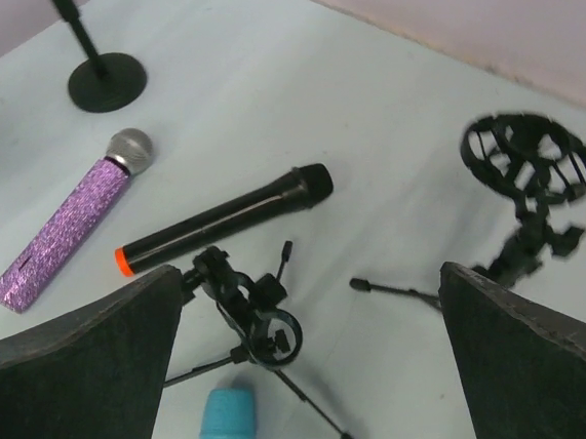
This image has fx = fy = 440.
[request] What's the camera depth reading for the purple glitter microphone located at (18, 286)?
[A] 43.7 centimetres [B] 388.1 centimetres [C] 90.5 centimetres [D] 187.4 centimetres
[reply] A
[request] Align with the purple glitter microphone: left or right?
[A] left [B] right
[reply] A
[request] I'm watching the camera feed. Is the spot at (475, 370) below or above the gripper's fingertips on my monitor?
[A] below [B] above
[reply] A
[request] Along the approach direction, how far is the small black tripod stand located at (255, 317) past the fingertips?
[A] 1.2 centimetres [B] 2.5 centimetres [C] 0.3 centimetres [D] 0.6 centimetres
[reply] B
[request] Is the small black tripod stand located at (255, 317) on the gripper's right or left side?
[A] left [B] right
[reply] A
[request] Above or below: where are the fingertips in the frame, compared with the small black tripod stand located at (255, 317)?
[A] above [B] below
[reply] A
